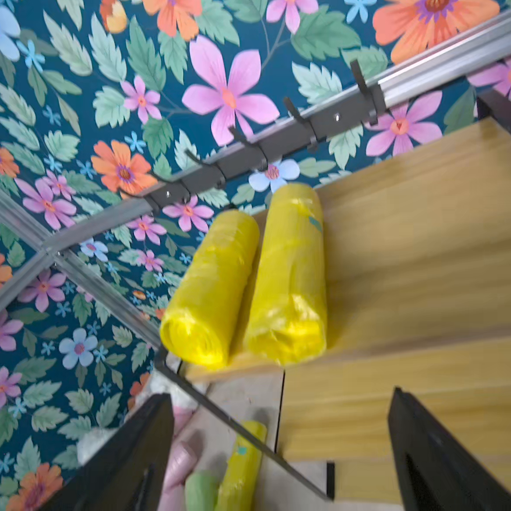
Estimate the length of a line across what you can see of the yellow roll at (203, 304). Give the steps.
Real span ≈ 13.0 cm
Endpoints: (189, 361), (228, 211)
Apparent span = √((228 - 189)² + (361 - 211)²) = 155 px
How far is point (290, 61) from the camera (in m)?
0.353
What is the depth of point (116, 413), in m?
0.783
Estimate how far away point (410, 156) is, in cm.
29.0
